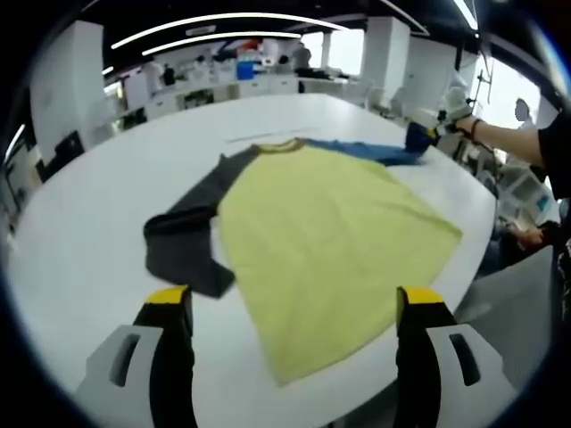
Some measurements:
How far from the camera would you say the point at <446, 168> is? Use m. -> 0.458 metres.
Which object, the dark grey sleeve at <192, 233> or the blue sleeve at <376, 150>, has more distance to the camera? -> The blue sleeve.
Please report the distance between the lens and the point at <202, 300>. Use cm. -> 17.7 centimetres.
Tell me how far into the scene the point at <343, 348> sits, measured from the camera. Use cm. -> 14.7 centimetres.
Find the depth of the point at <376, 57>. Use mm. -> 2826 millimetres.
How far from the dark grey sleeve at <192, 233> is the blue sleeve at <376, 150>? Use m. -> 0.473 metres.
